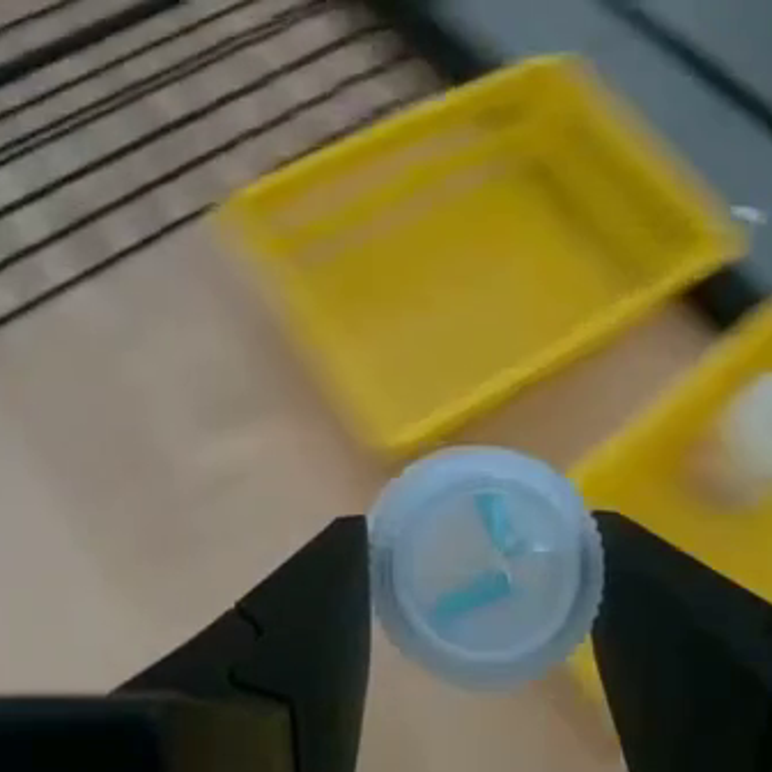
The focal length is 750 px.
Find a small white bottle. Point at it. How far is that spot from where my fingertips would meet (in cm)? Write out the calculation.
Where the fingertips would meet: at (475, 547), depth ≈ 10.9 cm
Small white bottle: at (483, 566), depth ≈ 8.9 cm
Forward = object depth - fingertip depth = 8.9 - 10.9 = -2.0 cm
Right of the fingertips ≈ -0.1 cm
Down from the fingertips ≈ -0.1 cm
Total distance = sqrt(forward^2 + right^2 + down^2) = sqrt((-2.0)^2 + (-0.1)^2 + (-0.1)^2) = 2.0 cm
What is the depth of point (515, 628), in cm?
8.7
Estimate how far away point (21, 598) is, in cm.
25.3
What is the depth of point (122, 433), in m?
0.278
